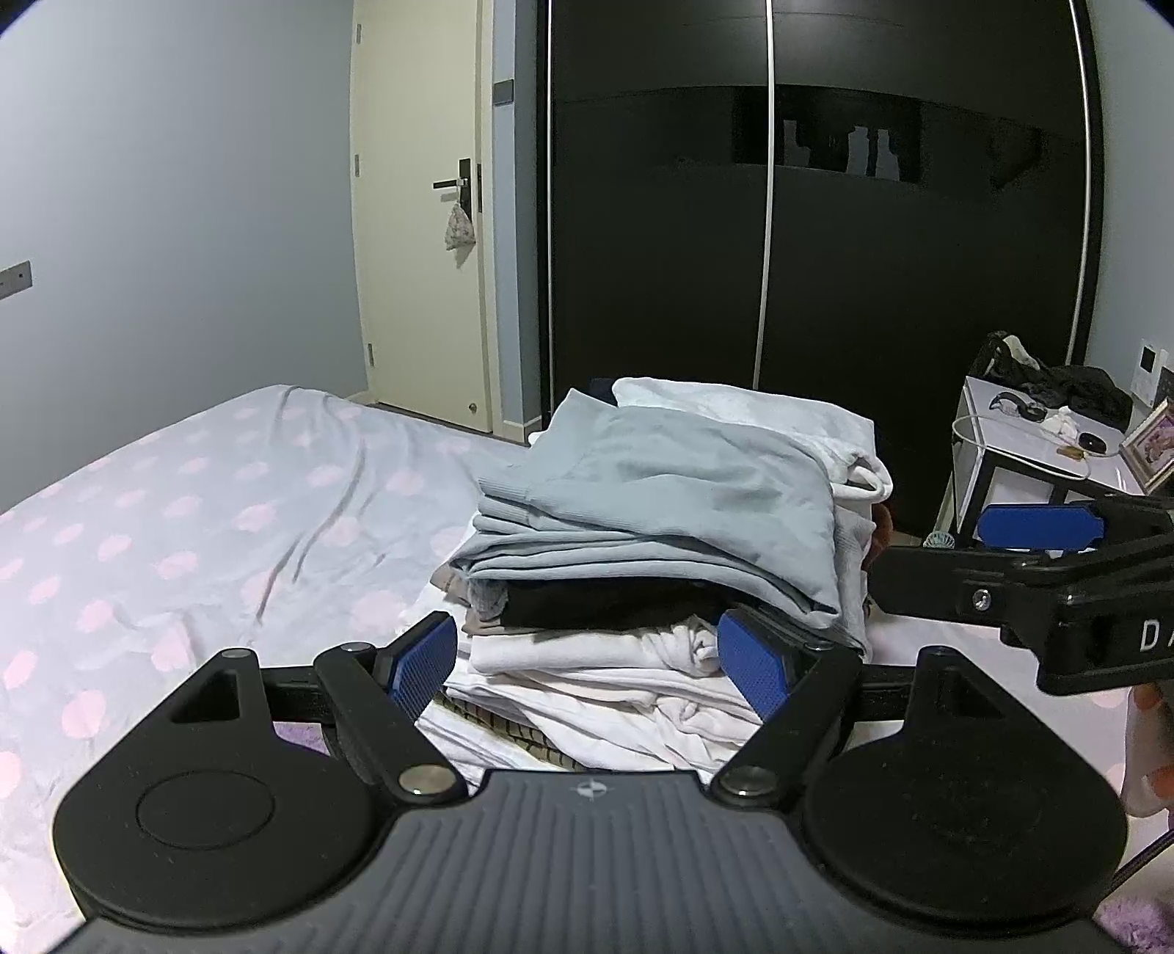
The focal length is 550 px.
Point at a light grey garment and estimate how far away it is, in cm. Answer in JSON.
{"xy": [658, 492], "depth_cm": 31.1}
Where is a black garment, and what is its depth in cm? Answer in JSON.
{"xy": [1033, 382], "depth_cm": 84.2}
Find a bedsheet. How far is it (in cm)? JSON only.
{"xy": [283, 521], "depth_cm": 69.9}
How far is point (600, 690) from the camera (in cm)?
29.7
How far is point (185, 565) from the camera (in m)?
0.595
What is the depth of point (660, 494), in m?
0.306
